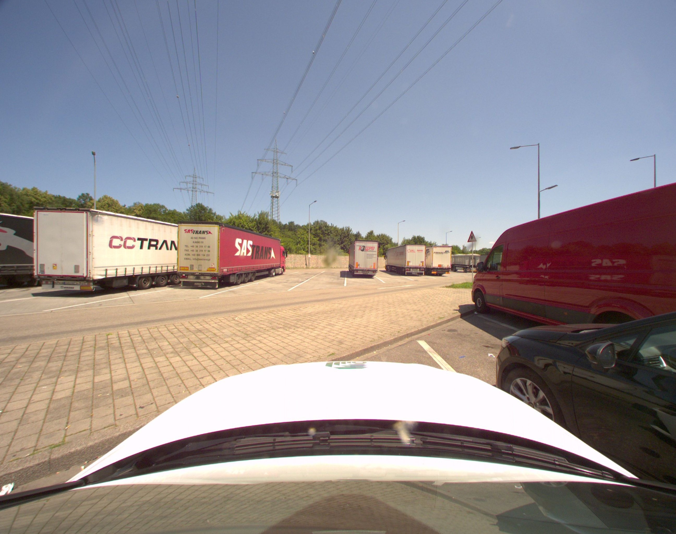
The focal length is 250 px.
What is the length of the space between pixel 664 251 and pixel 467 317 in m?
4.54

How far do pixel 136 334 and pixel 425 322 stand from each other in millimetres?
6399

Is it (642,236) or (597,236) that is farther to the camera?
(597,236)

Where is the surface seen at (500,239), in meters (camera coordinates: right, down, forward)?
(4.37, -0.72, 7.00)

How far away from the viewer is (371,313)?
23.9 feet

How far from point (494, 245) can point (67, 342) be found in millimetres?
9914

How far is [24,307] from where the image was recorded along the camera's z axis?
30.9 feet

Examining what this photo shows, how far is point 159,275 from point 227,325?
1341 centimetres

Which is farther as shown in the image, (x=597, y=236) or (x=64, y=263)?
(x=64, y=263)

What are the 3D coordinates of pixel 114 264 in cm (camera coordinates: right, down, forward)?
(-1135, -8, 1259)

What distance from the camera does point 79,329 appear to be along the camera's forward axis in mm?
6024

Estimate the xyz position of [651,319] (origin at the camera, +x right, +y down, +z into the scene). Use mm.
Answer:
(1857, 318, 1524)

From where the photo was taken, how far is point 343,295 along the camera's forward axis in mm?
12358

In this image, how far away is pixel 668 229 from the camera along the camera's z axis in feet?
10.2

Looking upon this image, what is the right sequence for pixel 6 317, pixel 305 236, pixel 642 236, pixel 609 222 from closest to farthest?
pixel 642 236 < pixel 609 222 < pixel 6 317 < pixel 305 236

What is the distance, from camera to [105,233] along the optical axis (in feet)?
39.7

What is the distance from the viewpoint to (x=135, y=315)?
791 cm

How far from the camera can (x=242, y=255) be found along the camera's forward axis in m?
18.3

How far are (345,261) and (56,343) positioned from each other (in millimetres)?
51839

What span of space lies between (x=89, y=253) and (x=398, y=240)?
63.5 metres

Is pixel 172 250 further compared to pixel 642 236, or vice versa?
pixel 172 250

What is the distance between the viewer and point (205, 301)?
35.9 ft

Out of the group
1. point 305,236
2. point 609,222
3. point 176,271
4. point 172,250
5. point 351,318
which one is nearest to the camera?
point 609,222
